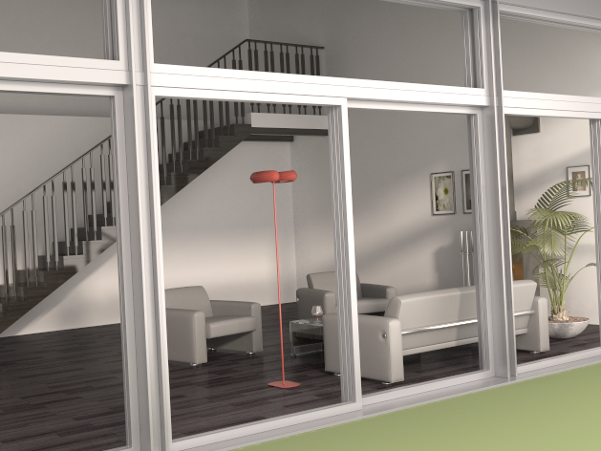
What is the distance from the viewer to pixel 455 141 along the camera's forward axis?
11.5 meters

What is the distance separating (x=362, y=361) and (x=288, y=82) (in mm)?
2611

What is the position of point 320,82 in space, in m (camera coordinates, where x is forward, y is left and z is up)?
(5.84, -0.14, 0.98)

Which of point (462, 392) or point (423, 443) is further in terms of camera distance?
point (462, 392)

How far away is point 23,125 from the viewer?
37.2ft

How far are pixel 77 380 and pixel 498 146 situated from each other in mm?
4242

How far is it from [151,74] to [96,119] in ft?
24.1

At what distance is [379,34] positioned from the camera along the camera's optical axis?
1251 centimetres

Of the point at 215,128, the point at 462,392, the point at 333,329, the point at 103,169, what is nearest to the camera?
the point at 462,392

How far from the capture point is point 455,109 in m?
6.83

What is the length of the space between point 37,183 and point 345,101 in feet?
22.2

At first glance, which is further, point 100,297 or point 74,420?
point 100,297

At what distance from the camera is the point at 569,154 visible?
33.4ft

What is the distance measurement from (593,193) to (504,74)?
3.19 meters

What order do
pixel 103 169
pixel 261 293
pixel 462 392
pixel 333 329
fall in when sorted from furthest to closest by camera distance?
1. pixel 261 293
2. pixel 103 169
3. pixel 333 329
4. pixel 462 392

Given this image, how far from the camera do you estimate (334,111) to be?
6027 millimetres

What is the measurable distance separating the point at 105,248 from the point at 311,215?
4008mm

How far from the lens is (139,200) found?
4.88m

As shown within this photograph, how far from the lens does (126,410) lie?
4999 mm

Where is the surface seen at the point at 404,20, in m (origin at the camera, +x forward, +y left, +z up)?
(12.12, -1.47, 2.91)

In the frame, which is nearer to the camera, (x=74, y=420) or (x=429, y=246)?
(x=74, y=420)

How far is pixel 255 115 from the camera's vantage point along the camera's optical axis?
12.6 metres

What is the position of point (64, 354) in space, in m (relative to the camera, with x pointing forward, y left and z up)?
(9.35, 2.65, -1.44)
